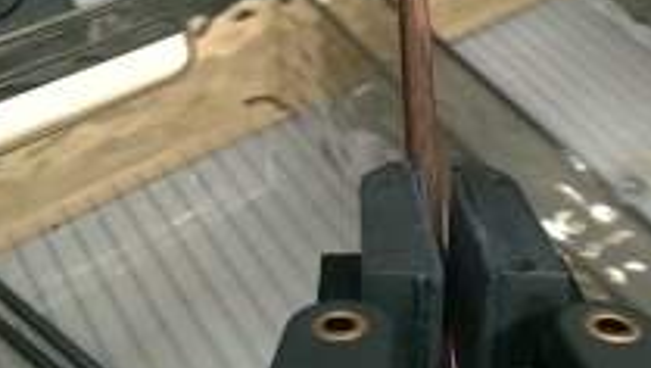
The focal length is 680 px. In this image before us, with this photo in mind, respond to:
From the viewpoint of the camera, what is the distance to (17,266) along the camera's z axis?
256 mm

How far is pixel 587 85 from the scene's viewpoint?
12.40 inches

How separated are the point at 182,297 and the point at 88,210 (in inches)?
2.19

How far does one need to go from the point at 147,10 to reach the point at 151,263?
9.1 centimetres

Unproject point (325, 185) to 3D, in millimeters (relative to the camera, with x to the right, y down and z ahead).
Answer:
(0, 1, 276)

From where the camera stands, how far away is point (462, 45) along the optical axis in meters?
0.33

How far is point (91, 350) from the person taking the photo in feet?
0.77

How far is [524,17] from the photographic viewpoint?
1.131 ft

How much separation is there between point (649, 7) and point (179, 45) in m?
0.23

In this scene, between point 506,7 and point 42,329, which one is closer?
point 42,329

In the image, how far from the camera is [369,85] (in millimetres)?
229

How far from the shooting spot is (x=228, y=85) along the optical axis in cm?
28.7

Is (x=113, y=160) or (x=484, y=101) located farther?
(x=113, y=160)

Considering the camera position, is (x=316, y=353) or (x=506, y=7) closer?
(x=316, y=353)

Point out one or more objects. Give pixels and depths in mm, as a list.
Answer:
- chopstick [415,35]: 124 mm

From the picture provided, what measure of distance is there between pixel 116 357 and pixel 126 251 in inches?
1.64

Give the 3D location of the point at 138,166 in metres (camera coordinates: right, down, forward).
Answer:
(-0.076, -0.007, 0.282)

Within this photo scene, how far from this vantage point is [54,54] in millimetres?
235
